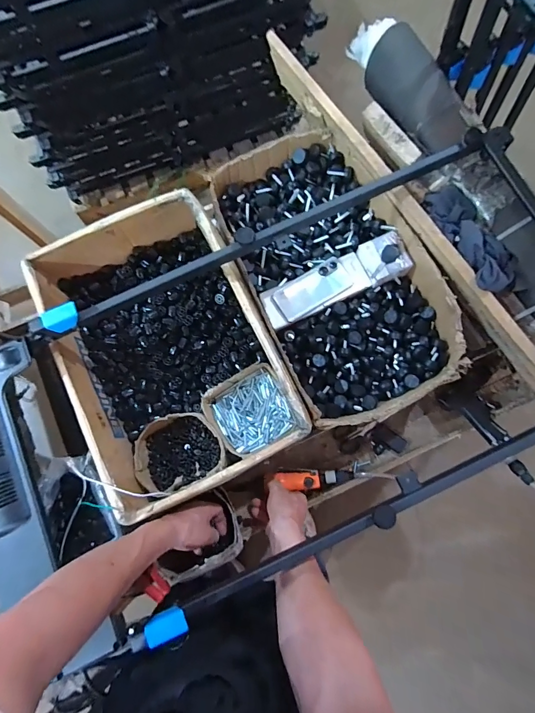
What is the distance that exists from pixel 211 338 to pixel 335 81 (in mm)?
1890

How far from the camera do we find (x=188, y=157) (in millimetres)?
1567

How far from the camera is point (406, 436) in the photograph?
805 mm

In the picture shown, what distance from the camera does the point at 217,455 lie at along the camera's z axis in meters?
0.691

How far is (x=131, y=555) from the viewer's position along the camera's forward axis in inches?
19.04

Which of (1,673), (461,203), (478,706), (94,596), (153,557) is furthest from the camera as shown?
(478,706)

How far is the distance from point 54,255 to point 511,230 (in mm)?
851

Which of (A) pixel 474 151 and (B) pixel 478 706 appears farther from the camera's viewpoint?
(B) pixel 478 706

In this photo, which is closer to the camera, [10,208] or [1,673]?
[1,673]

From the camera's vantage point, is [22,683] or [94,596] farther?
[94,596]

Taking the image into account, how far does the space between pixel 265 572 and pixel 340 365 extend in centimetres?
39.2

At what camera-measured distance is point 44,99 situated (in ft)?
3.727

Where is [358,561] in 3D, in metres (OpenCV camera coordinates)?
(0.391, 0.885, 1.553)

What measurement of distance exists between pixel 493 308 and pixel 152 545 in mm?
679

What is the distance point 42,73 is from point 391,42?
99.3 cm

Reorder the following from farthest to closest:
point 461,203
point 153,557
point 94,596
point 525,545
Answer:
1. point 525,545
2. point 461,203
3. point 153,557
4. point 94,596

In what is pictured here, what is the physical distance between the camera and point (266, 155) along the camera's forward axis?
79.0cm

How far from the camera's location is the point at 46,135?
4.017 ft

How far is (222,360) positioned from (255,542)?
37.2cm

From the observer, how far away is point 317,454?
0.765m

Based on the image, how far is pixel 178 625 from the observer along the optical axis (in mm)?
472

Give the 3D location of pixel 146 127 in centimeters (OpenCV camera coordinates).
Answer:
(-49.3, -93.5, 147.0)

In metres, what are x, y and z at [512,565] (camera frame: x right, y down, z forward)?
(0.737, 0.629, 1.085)
